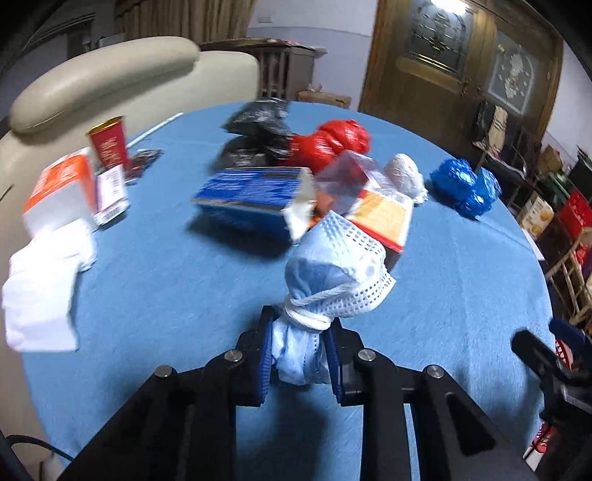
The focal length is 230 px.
[request] Estimate, in the real 3D scene, the distance from the spot at pixel (146, 188) to the spot at pixel (179, 108). No need to be exact.
[reply] 0.40 m
[request] How far away from the viewer does the spot at pixel (219, 236) sit? No need to be exact.
[reply] 0.20 m
[request] How much farther than the spot at pixel (360, 248) is the spot at pixel (457, 247) from the camera? No need to be exact.
[reply] 0.13 m
